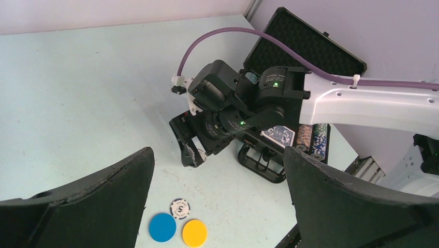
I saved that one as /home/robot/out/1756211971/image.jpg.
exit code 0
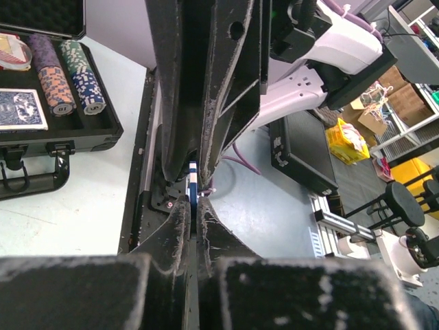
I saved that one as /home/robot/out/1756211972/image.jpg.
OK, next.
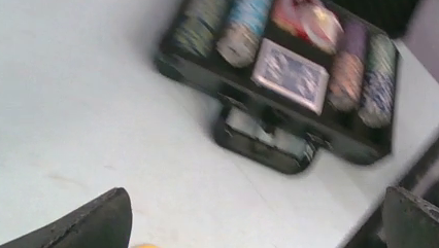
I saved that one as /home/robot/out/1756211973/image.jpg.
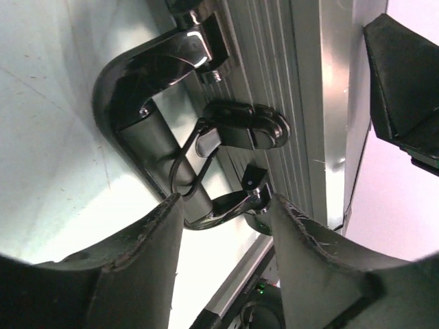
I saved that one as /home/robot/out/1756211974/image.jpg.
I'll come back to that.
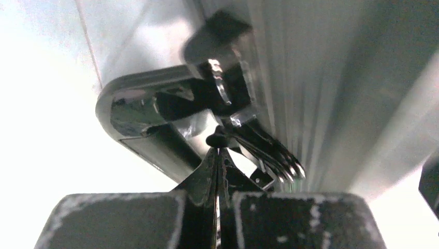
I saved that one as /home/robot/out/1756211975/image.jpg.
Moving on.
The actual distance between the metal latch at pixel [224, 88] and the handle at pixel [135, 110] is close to 3.4 centimeters.
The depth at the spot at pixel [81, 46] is 8.0 centimeters.
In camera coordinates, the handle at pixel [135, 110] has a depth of 8.2 centimeters.
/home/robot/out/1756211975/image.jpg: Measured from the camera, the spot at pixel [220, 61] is 6.3 centimeters away.
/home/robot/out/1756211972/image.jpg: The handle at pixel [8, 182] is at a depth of 35.8 centimeters.
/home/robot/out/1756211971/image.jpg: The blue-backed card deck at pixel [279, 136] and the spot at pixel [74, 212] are 54.3 centimeters apart.
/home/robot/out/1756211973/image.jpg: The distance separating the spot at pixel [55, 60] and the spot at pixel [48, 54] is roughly 1.0 centimeters.
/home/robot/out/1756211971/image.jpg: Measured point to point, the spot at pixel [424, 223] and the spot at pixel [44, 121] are 54.4 centimeters apart.
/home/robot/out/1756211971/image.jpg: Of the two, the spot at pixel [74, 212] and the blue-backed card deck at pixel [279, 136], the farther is the blue-backed card deck at pixel [279, 136].
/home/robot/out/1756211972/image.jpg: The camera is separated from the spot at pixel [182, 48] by 15.6 centimeters.
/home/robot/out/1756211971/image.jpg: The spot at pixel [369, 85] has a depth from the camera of 27.4 centimeters.
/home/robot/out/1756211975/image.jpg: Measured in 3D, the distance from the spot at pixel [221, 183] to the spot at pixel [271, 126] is 3.5 centimeters.
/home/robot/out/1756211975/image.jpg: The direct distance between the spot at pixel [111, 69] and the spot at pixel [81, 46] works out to 1.4 centimeters.
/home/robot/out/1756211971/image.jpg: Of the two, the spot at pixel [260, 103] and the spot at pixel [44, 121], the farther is the spot at pixel [44, 121].
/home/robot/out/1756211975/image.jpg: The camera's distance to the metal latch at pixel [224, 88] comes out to 7.3 centimeters.
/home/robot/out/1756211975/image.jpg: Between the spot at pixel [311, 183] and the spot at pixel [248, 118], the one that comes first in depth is the spot at pixel [248, 118].
